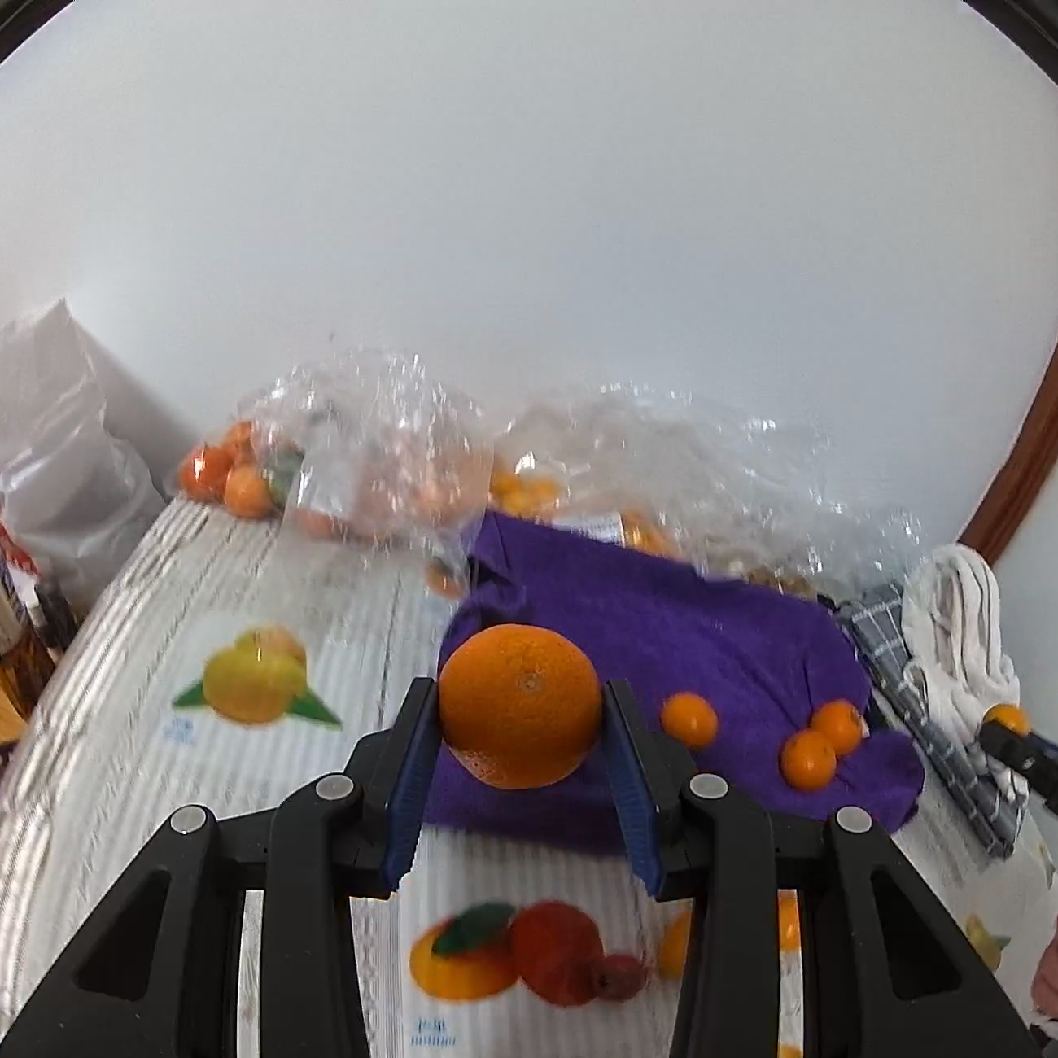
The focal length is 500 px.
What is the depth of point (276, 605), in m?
0.267
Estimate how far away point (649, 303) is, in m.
0.368
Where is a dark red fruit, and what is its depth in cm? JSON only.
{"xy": [619, 978], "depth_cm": 14.7}
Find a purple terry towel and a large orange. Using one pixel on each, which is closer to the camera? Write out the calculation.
Purple terry towel: pixel (764, 655), depth: about 36.9 cm
Large orange: pixel (516, 692), depth: about 10.5 cm
Comparison: 10.5 < 36.9
Answer: large orange
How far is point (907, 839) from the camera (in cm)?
25.2
